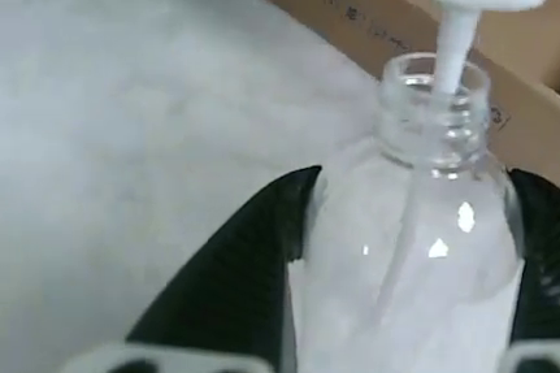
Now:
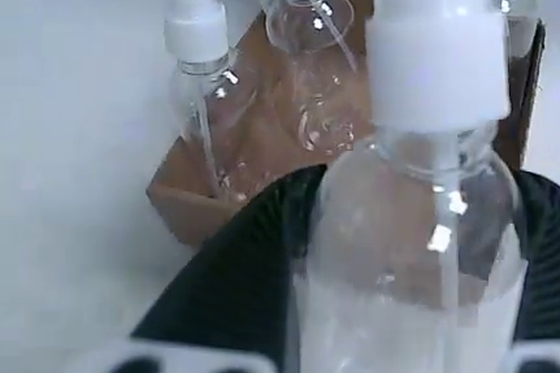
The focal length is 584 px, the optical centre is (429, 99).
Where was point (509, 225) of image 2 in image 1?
moved
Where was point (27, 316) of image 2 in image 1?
out of view
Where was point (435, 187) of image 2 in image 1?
moved
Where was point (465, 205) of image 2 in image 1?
moved
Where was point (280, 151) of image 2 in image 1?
out of view
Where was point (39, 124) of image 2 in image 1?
out of view
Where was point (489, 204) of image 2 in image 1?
moved
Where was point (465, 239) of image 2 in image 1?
moved
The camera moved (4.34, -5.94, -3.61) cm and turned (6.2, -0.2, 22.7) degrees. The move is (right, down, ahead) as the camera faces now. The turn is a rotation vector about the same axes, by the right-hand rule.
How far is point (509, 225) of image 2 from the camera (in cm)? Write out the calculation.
In image 1: it moved, so can't triangulate
Depth by eye ≈ 11.8 cm
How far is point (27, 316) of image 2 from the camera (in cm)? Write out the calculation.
In image 1: out of view, so can't triangulate
Depth by eye ≈ 26.9 cm
